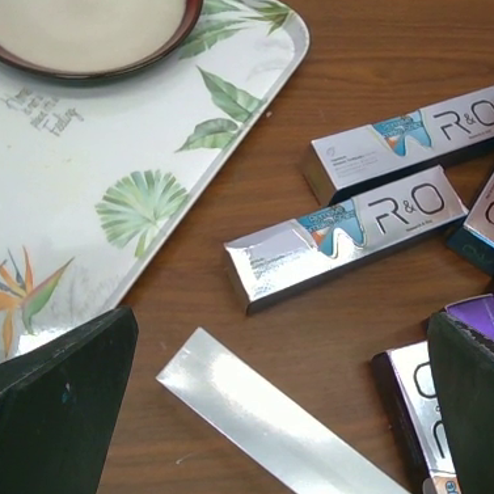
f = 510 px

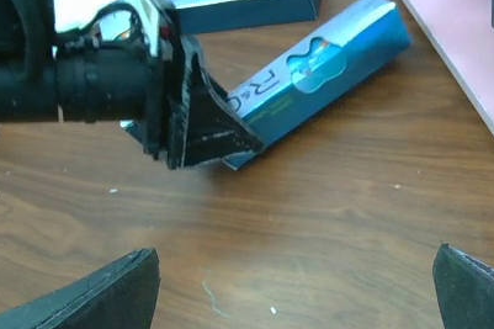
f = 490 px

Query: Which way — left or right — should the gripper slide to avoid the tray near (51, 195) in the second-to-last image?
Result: right
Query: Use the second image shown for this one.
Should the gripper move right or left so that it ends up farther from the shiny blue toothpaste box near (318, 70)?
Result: left
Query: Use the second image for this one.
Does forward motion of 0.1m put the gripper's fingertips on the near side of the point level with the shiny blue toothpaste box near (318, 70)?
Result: Yes.
